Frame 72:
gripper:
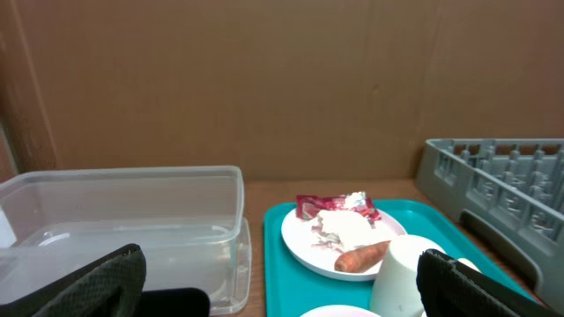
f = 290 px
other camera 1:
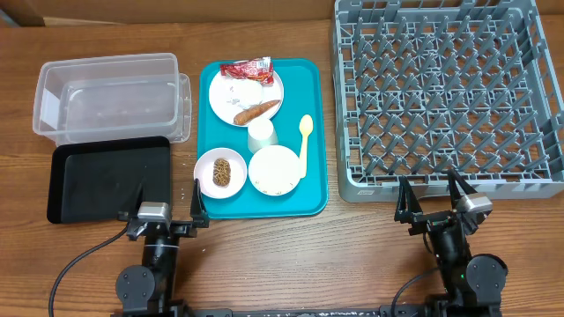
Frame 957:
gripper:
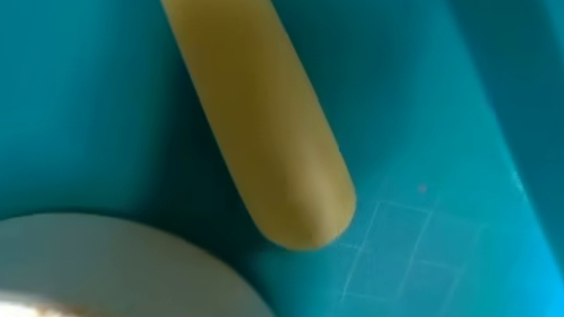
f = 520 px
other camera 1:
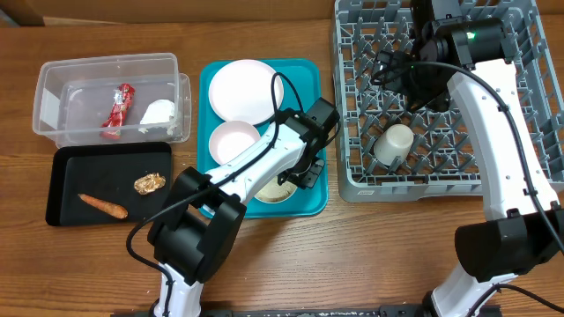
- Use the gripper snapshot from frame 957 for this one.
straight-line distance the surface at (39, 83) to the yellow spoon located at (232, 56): 4 cm
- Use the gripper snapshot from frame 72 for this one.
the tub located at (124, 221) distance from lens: 46 cm
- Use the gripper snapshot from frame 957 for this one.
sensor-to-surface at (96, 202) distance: 11 cm
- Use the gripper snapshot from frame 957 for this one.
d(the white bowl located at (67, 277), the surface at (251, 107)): 4 cm
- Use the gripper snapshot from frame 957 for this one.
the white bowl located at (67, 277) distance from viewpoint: 8 cm
